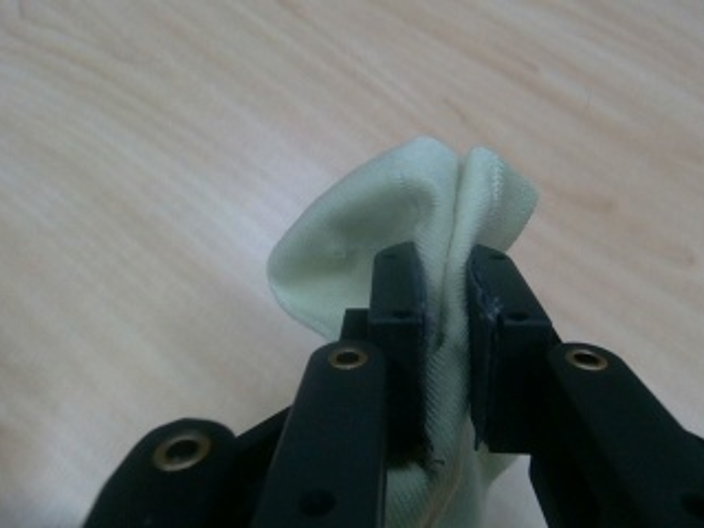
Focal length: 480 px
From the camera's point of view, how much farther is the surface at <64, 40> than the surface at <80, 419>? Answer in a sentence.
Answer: The range offset of the surface at <64, 40> beyond the surface at <80, 419> is 3.4 inches.
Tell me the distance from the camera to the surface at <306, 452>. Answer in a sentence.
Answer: The surface at <306, 452> sits 2.2 inches from the camera.
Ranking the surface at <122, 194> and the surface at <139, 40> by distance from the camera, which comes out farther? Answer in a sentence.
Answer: When the surface at <122, 194> and the surface at <139, 40> are compared by camera distance, the farther is the surface at <139, 40>.
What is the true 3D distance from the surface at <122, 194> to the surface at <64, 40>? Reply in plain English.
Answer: Straight-line distance, the surface at <122, 194> to the surface at <64, 40>: 4.1 inches.
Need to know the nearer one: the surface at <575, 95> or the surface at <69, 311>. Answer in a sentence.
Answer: Of the surface at <575, 95> and the surface at <69, 311>, the camera is closer to the surface at <69, 311>.
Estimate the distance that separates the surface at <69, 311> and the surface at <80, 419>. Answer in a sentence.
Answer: The Euclidean distance from the surface at <69, 311> to the surface at <80, 419> measures 1.6 inches.
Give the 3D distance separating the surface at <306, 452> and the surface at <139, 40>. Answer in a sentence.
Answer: Measured point to point, the surface at <306, 452> and the surface at <139, 40> are 10.2 inches apart.
